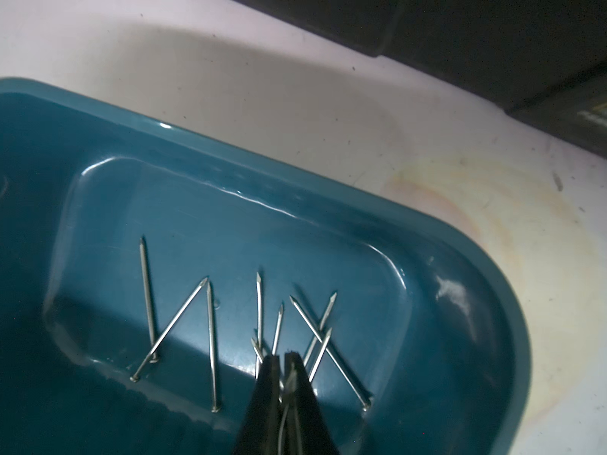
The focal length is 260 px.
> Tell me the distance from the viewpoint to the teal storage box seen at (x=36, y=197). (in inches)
5.1 inches
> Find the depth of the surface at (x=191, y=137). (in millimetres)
84 millimetres
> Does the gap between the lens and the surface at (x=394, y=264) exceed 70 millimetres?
yes
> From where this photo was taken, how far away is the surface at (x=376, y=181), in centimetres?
15.1 centimetres
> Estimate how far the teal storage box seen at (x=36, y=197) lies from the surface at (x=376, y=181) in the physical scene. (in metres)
0.194 metres
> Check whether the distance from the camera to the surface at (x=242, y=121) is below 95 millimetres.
no
